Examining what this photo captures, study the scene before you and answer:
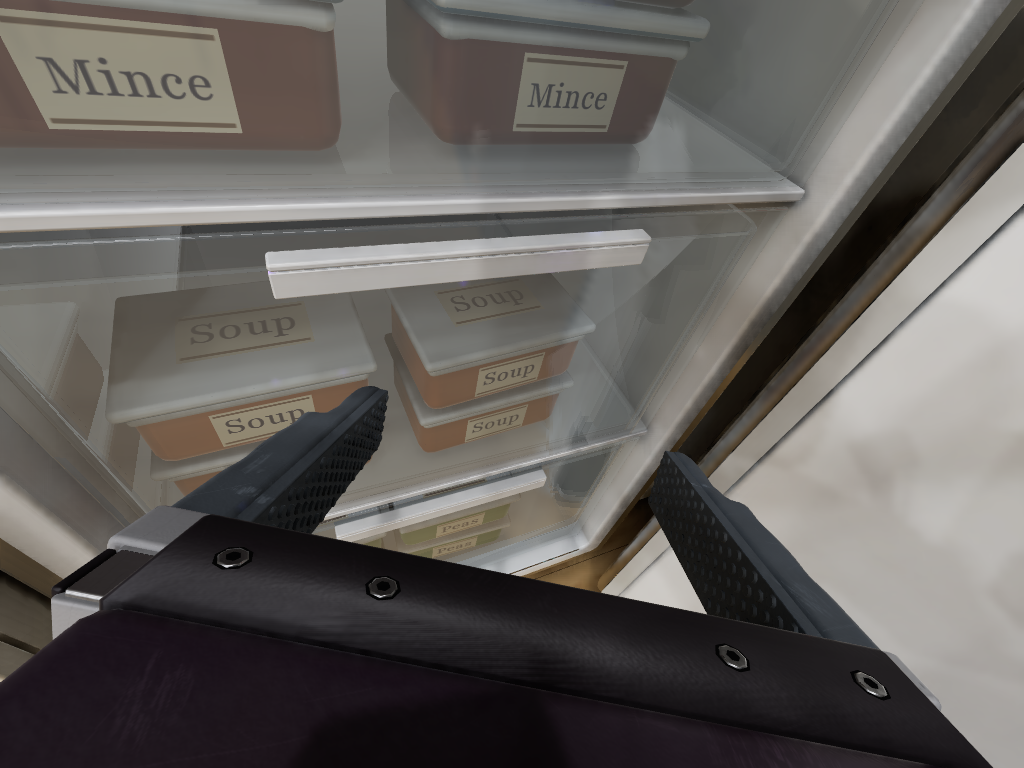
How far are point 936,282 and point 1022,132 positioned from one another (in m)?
0.07

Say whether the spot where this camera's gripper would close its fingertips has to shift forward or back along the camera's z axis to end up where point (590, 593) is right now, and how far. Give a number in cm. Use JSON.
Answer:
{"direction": "back", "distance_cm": 11.2}

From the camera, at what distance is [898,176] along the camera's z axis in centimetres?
37.8

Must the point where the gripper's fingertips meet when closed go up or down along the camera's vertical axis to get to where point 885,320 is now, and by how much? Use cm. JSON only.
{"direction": "up", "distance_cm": 6.3}

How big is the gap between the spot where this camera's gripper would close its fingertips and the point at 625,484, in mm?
407

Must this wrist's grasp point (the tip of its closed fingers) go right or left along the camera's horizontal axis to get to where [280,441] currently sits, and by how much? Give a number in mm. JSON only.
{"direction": "left", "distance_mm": 64}

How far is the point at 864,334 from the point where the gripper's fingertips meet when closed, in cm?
24.1

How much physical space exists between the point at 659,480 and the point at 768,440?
23.0cm

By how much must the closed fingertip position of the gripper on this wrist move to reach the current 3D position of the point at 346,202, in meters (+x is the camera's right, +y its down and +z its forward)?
(-0.074, -0.102, 0.011)

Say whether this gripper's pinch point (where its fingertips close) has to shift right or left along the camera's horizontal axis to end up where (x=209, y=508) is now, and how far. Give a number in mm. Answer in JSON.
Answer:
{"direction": "left", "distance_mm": 61}

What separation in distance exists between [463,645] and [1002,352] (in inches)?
13.00

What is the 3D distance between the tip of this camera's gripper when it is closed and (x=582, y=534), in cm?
54.5

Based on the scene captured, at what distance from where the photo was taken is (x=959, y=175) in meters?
0.23

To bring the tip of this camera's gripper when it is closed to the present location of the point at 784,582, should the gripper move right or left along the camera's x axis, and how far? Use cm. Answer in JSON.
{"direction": "right", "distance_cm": 6.0}

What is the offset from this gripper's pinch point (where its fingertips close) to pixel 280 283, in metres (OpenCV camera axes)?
(-0.103, -0.069, 0.013)

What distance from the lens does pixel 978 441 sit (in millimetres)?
270

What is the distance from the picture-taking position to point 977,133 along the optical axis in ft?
1.09

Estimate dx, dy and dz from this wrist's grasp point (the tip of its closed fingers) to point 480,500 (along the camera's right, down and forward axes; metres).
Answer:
(-0.034, 0.086, 0.254)

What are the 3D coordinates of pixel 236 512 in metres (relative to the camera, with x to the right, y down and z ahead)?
(-0.053, 0.025, 0.088)

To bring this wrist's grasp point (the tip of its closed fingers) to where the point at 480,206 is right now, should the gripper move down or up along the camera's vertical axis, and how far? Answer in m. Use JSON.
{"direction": "up", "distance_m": 0.110}
